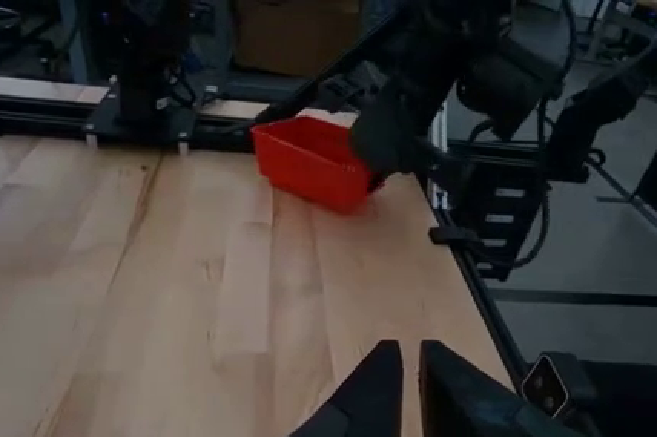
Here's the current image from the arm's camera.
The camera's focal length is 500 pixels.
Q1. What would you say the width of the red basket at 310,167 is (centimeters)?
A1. 15.1cm.

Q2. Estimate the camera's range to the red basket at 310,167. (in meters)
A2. 0.571m.

